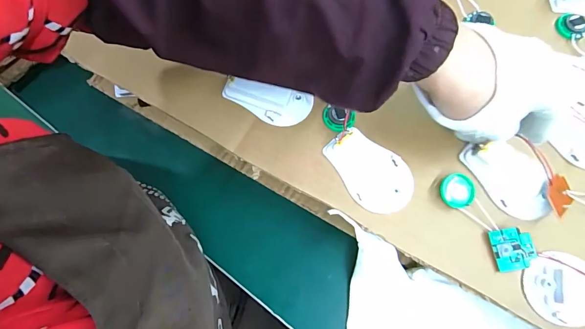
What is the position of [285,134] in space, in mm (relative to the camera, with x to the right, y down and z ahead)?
(-6, -26, 327)

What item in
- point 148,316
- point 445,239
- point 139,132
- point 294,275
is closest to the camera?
point 148,316

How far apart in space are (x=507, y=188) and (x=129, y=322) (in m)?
0.30

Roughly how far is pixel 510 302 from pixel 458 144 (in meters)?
0.13

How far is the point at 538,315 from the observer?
28.1cm

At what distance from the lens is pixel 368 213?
0.30m

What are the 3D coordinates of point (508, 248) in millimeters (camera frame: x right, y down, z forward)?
(170, 66, 286)

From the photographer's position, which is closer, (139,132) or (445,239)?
(445,239)

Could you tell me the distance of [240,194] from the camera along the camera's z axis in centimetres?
38.1

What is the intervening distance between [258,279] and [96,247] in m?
0.19

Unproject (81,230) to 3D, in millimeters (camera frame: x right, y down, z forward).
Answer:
(-117, 36, 203)

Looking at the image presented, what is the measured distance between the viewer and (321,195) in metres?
0.31

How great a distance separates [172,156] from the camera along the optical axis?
15.58 inches

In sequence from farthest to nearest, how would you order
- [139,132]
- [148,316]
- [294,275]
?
[139,132] → [294,275] → [148,316]

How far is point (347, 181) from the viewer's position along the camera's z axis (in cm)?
30.9

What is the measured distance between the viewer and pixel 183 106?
336mm

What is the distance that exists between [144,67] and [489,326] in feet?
1.30

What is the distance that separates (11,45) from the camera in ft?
0.59

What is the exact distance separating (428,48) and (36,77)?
43.6 centimetres

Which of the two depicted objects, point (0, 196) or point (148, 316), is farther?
point (148, 316)

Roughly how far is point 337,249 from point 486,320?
147 mm

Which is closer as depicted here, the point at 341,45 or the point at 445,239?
the point at 341,45

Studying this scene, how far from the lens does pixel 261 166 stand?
31.9cm
